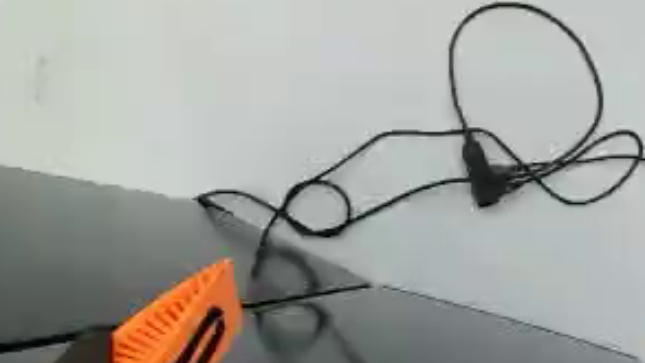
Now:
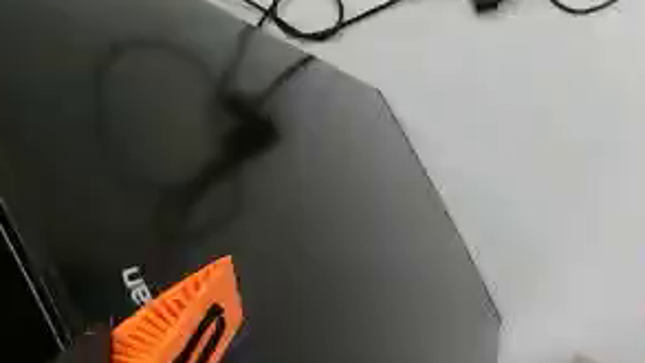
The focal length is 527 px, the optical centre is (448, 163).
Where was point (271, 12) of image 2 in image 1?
[283, 211]
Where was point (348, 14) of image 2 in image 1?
[356, 211]
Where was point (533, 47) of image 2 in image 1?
[537, 237]
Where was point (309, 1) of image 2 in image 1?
[318, 200]
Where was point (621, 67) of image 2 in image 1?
[624, 256]
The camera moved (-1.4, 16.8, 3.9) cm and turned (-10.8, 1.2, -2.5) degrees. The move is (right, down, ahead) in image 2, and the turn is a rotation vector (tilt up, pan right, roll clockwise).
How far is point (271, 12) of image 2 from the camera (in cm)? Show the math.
In image 1: (283, 211)
Lens distortion: small
Without the rotation = (283, 211) rotated by (10.8, -1.2, 2.5) degrees = (271, 104)
Disparity in y = 104 - 12 = 92 px
Pixels from centre = 104 - 163 = -59 px
Depth = (focal length · move down - pixels from centre · move ahead) / disparity = (527 · 16.8 - (-59) · 3.9) / 92 = (8853.6 - (-230.1)) / 92 = 9083.7 / 92 = 98.7 cm
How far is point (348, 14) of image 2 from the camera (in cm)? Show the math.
In image 1: (356, 211)
Lens distortion: small
Without the rotation = (356, 211) rotated by (10.8, -1.2, 2.5) degrees = (345, 107)
Disparity in y = 107 - 14 = 93 px
Pixels from centre = 107 - 163 = -56 px
Depth = (focal length · move down - pixels from centre · move ahead) / disparity = (527 · 16.8 - (-56) · 3.9) / 93 = (8853.6 - (-218.4)) / 93 = 9072 / 93 = 97.5 cm
